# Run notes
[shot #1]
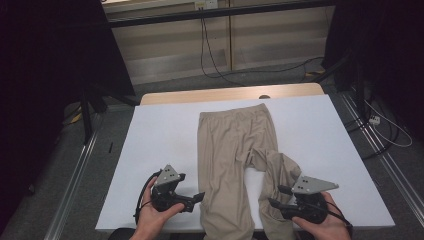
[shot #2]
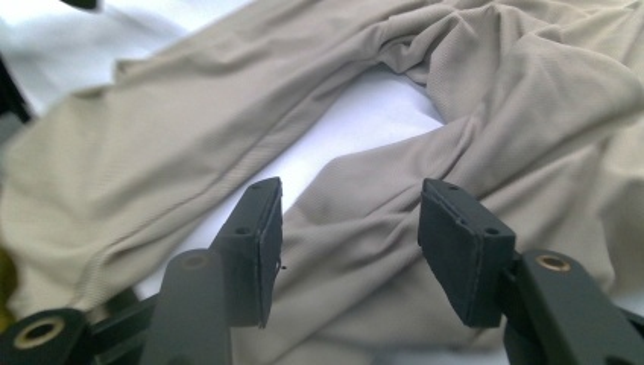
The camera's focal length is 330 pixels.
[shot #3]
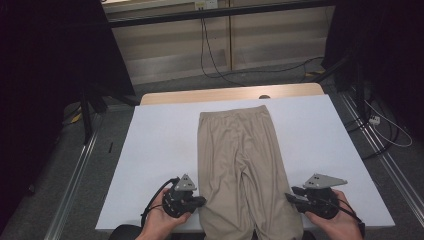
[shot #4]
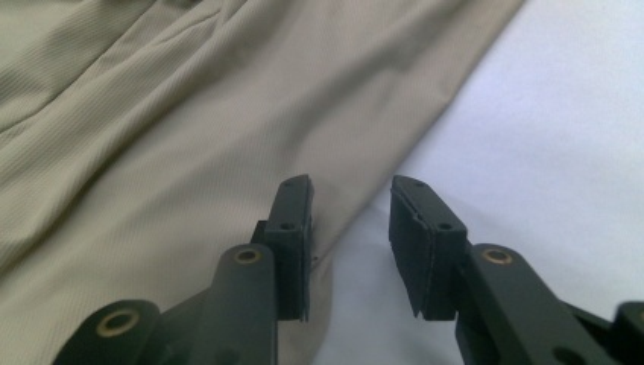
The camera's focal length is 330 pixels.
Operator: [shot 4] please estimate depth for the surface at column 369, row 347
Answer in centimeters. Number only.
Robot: 10.3
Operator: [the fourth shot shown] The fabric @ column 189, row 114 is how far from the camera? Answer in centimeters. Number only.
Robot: 13.2
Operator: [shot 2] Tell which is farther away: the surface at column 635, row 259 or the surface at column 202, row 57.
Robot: surface at column 202, row 57
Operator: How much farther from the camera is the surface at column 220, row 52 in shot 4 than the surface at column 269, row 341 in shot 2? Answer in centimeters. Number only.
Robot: 3.5
